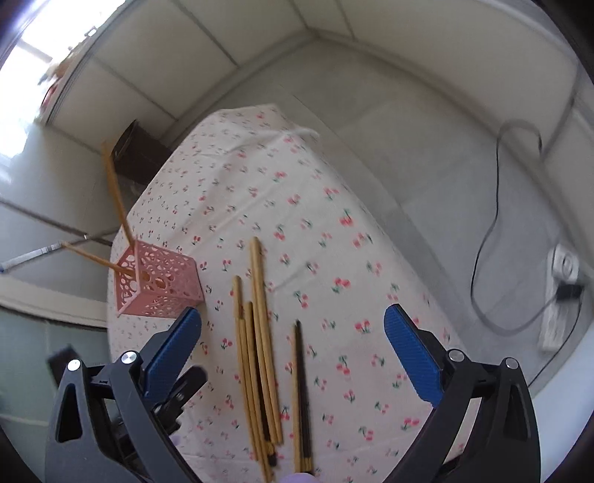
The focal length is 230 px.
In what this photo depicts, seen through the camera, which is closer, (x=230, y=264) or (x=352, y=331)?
(x=352, y=331)

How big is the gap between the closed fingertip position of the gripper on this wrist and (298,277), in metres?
0.102

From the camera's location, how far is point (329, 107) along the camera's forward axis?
0.625 metres

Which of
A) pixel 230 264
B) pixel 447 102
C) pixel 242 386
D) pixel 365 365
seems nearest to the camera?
pixel 365 365

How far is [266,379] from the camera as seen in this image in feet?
0.691

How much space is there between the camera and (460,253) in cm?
37.4

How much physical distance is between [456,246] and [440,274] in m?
0.068

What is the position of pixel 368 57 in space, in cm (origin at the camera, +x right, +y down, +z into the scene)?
(29.1, -72.5, 62.4)

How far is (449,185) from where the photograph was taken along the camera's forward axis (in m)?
0.414

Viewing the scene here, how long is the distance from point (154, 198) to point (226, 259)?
0.273m

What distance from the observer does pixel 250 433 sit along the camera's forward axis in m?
0.197

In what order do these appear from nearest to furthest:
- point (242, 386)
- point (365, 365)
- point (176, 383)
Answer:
point (176, 383) → point (365, 365) → point (242, 386)

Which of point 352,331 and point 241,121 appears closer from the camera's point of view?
point 352,331

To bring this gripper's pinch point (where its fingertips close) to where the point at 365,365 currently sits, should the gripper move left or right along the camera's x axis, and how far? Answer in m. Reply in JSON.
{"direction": "right", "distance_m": 0.064}

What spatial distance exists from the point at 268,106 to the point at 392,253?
0.376m

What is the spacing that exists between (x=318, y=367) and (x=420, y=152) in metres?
0.518

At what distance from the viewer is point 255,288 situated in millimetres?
245

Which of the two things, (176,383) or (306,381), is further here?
(306,381)

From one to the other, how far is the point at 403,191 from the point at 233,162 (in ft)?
1.199

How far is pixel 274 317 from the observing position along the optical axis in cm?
23.2

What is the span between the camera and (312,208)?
0.246 m

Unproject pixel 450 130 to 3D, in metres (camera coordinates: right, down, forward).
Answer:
(0.410, -0.299, 0.434)

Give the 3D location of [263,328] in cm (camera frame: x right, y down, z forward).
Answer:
(-3.1, 8.7, 22.9)

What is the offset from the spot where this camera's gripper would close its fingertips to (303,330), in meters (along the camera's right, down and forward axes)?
(0.009, 0.046, 0.084)

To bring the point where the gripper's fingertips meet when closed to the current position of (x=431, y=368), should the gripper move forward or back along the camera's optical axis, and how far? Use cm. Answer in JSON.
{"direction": "back", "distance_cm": 6.8}

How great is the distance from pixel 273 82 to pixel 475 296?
103.8 centimetres

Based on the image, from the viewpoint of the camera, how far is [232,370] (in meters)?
0.235
